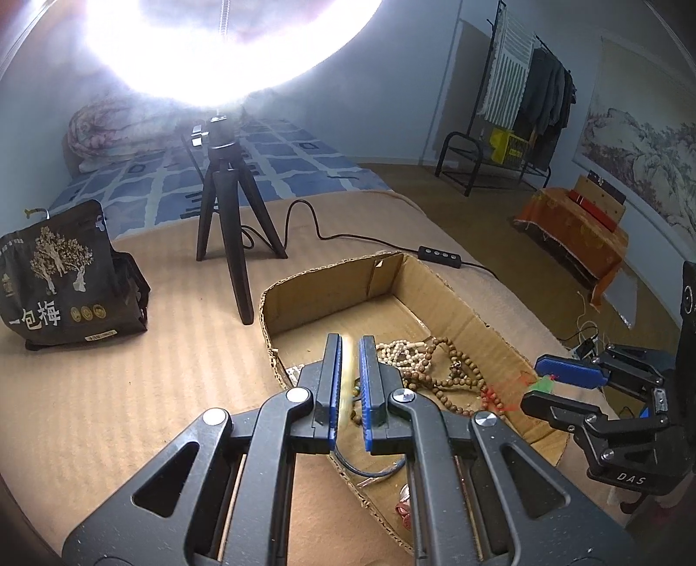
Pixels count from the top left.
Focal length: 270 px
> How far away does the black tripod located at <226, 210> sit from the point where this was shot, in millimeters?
about 226 mm
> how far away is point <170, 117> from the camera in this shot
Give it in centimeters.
about 64.2 cm
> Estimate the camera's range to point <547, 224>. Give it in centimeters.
about 121.2 cm
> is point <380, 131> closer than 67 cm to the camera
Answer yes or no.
no
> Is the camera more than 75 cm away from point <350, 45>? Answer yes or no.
yes
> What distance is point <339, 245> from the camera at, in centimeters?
about 38.8 cm
